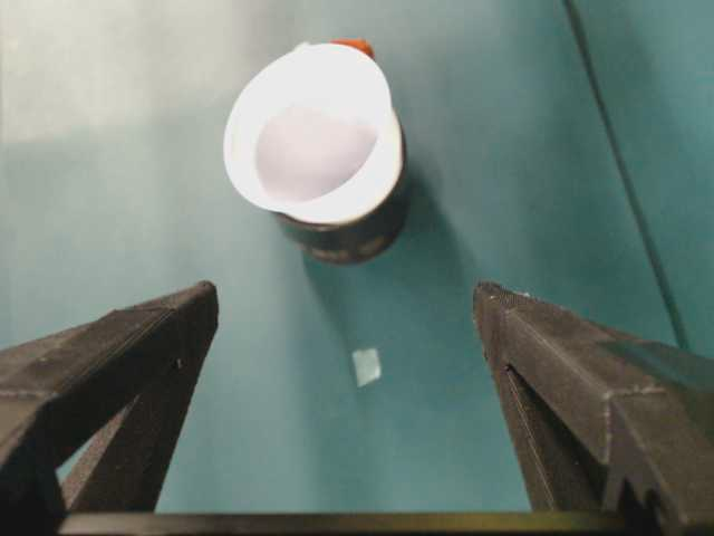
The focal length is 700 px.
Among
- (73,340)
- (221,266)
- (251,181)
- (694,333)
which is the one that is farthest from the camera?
(221,266)

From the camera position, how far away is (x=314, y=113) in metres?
0.331

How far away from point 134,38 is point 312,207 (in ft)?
0.732

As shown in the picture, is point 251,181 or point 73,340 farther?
point 251,181

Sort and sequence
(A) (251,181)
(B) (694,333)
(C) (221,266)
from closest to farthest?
(A) (251,181), (B) (694,333), (C) (221,266)

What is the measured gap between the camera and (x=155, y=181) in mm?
397

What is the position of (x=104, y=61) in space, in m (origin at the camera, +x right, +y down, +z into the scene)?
(-0.164, -0.147, 0.424)

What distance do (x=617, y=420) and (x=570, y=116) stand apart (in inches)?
13.45

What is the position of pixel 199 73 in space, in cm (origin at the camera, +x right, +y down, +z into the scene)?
(-10.3, -13.6, 41.4)

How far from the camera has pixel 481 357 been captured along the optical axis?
13.74 inches

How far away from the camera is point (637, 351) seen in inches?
3.17

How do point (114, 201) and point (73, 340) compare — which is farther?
point (114, 201)

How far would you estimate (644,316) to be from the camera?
0.345 metres

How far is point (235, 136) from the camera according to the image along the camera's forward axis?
0.311 meters

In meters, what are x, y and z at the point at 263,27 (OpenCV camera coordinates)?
(-0.065, -0.165, 0.418)

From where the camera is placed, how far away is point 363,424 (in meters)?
0.346

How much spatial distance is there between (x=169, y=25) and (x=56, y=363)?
40.4cm

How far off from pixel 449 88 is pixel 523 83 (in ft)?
0.136

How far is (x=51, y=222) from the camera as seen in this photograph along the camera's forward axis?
0.397m

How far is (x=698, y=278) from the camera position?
34.6cm

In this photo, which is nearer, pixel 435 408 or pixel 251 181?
pixel 251 181

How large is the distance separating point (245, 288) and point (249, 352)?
3.5 cm

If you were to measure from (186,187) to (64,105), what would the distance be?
101 mm
